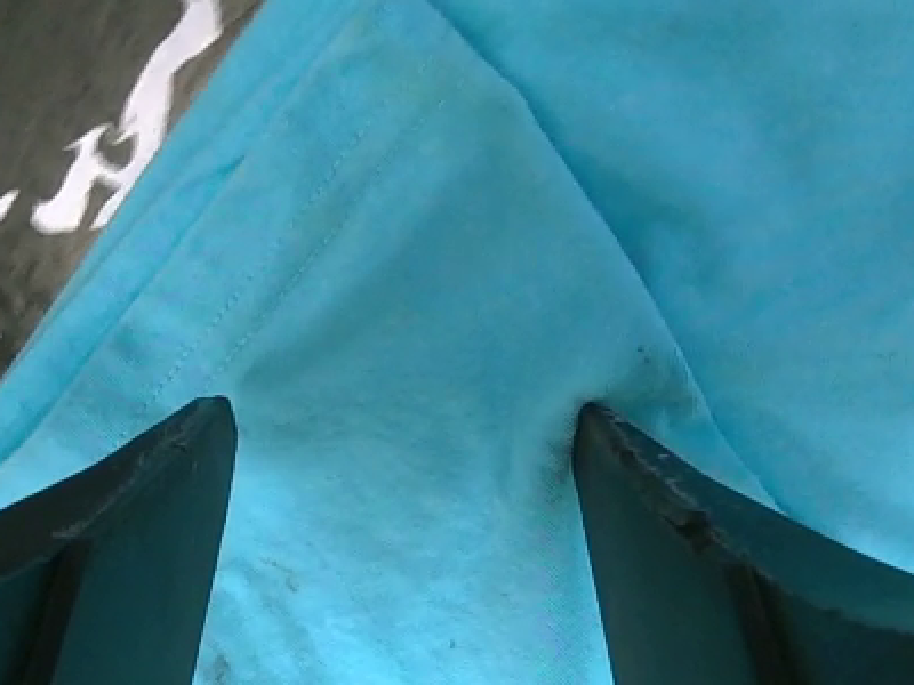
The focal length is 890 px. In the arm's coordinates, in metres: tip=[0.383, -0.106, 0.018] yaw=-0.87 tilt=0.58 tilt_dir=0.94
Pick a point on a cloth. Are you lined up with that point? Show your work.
Cloth: at (691, 99)
Spot straight below the gripper: (404, 424)
Gap right in the image ≈ 0.042 m
Gap up in the image ≈ 0.055 m
Image right, in the arm's axes = (cos(yaw), sin(yaw)) = (cos(-0.87), sin(-0.87)) = (0.645, -0.764)
Image up, in the arm's axes = (-sin(yaw), cos(yaw)) = (0.764, 0.645)
Move = gap right × image right + gap up × image up = 0.042 × (0.645, -0.764) + 0.055 × (0.764, 0.645) = (0.069, 0.003) m
Target = tip + move = (0.383, -0.106) + (0.069, 0.003) = (0.452, -0.103) m
Distance to move = √(0.069² + 0.003²) = 0.069 m
Lined up (within 0.02 m)? 0.069 ≥ 0.02, so no
